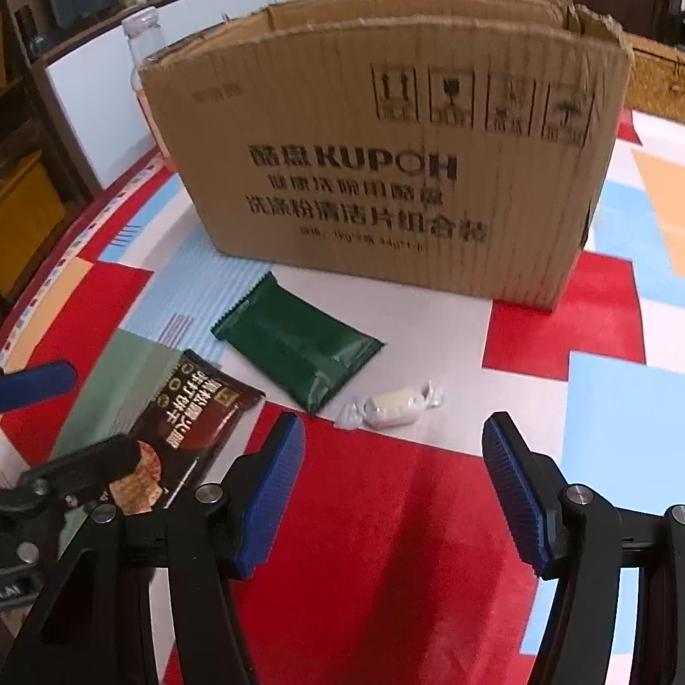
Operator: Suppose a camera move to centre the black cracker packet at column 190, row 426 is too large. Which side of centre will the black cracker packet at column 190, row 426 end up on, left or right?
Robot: Right.
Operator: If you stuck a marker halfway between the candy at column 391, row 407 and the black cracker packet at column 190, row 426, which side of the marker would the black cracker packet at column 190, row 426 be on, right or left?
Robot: Left.
